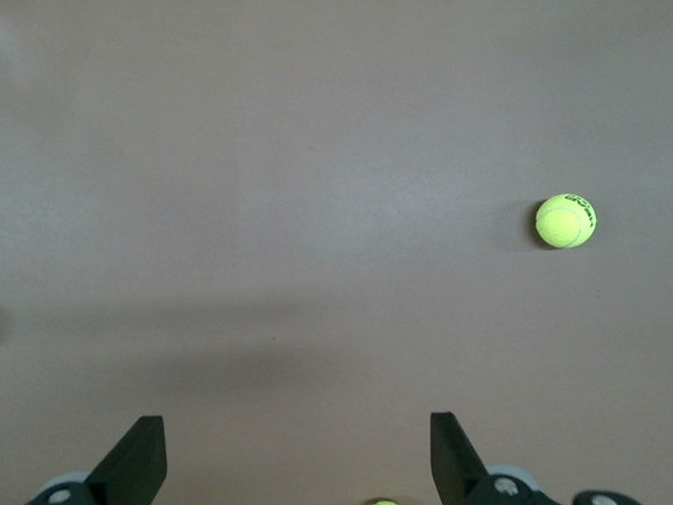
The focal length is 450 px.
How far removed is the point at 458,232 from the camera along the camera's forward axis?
59.4cm

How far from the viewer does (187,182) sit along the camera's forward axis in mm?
588

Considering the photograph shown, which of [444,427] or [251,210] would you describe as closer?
[444,427]

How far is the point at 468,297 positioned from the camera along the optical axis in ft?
1.96

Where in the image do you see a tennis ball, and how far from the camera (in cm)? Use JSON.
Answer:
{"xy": [565, 222], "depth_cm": 53.9}

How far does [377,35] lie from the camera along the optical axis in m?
0.58

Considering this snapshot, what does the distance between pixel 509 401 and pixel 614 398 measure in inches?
5.54

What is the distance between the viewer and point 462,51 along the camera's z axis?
586 mm

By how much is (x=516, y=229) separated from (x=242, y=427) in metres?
0.45

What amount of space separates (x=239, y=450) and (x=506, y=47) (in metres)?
0.64

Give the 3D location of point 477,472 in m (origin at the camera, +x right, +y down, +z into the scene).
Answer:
(0.036, 0.056, 0.115)

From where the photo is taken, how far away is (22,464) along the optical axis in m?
0.60

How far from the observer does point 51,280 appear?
1.935 feet

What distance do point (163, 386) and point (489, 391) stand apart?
17.13 inches

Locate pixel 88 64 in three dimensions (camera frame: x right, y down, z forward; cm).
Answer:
(-32.5, -24.6, 58.1)

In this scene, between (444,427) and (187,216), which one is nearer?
(444,427)

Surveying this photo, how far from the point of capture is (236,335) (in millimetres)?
596
